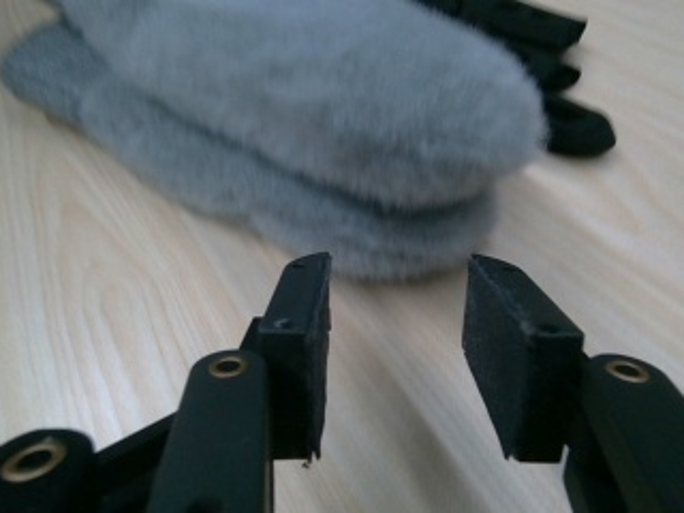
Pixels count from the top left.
[request] Who's closer to the camera, the surface at column 593, row 95 or the surface at column 682, row 336?
[reply] the surface at column 682, row 336
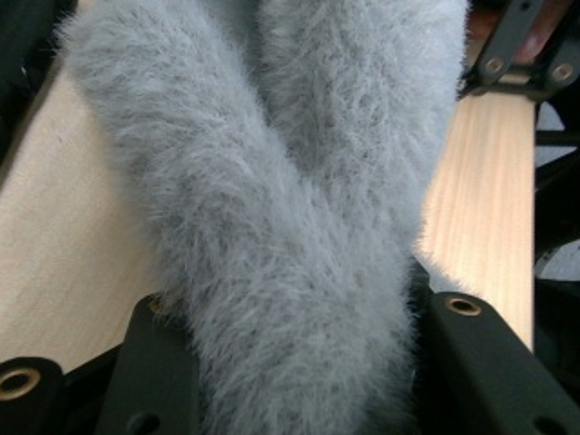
[request] Who's closer to the camera, the surface at column 51, row 356 or the surface at column 245, row 339?
[reply] the surface at column 245, row 339
